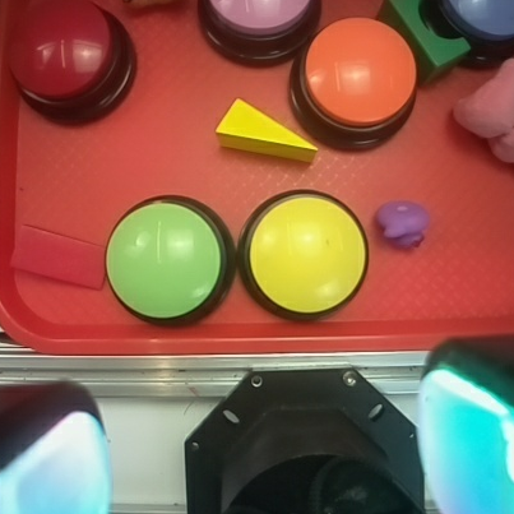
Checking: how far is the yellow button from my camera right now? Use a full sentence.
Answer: Measured from the camera, the yellow button is 25.7 centimeters away.
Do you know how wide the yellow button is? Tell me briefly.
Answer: Measured across, the yellow button comes to 8.2 centimeters.
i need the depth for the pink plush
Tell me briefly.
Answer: The pink plush is at a depth of 25.9 centimeters.
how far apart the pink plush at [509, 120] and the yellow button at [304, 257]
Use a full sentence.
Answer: The Euclidean distance from the pink plush to the yellow button measures 15.7 centimeters.
